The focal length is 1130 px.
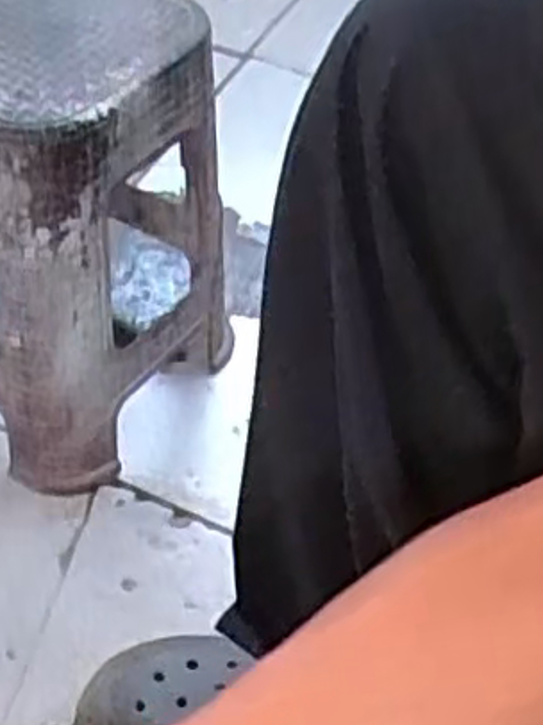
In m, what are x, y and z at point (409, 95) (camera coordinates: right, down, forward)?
(0.042, -0.082, 0.358)

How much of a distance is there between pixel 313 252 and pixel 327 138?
0.06m

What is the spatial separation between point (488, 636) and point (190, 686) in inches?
13.75

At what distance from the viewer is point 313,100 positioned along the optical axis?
1.368 feet

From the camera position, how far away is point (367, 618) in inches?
14.72

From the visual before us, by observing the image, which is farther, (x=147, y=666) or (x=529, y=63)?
(x=147, y=666)

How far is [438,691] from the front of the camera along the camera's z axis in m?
0.36

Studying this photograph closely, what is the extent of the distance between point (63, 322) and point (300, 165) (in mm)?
352

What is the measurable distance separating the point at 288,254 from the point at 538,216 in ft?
0.39

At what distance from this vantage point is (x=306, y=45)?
1.25 metres

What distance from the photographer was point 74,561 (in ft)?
2.61

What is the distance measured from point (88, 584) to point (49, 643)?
51 millimetres

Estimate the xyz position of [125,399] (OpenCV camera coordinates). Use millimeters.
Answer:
(-111, 28, 852)

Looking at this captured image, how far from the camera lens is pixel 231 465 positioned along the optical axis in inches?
34.42

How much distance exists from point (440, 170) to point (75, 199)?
14.21 inches

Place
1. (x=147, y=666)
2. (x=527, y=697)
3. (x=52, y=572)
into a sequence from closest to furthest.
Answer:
(x=527, y=697) → (x=147, y=666) → (x=52, y=572)

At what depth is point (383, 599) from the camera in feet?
1.23

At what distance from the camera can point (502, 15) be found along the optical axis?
359mm

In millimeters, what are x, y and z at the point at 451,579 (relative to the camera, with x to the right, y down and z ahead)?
(57, 69, 362)

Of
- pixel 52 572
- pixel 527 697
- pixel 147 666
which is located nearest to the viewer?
pixel 527 697

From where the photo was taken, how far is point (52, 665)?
2.442 ft

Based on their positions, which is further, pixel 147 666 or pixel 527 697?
pixel 147 666

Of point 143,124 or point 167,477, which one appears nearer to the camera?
point 143,124
